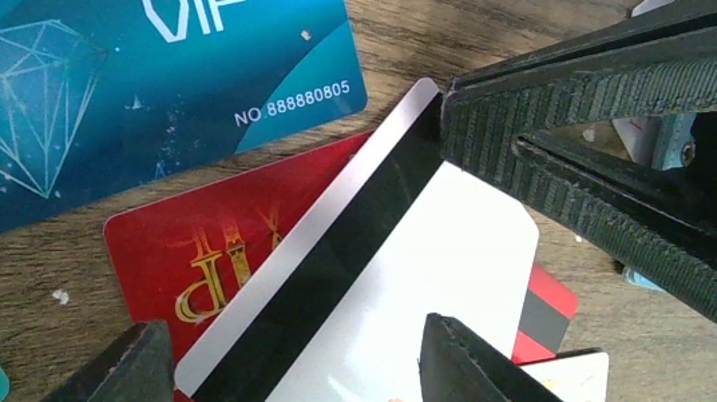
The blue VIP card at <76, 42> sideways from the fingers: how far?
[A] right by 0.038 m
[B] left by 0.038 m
B
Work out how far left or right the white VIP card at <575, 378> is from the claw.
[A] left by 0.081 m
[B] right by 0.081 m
B
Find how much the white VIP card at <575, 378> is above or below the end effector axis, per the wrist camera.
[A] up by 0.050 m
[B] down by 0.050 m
B
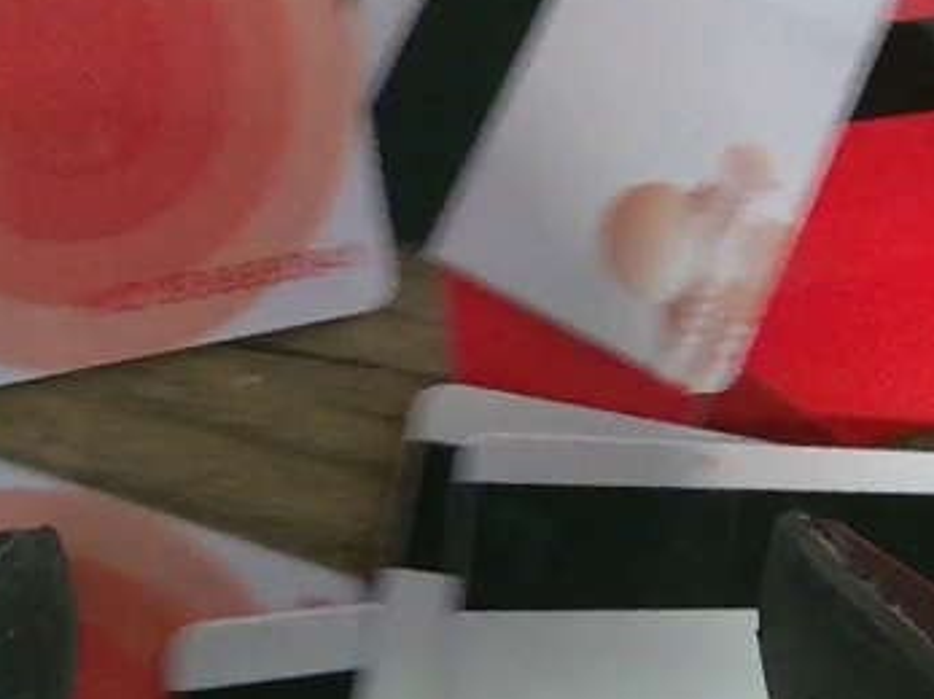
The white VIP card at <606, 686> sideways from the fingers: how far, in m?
Right by 0.019 m
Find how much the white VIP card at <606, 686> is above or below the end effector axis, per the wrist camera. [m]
Down by 0.019 m
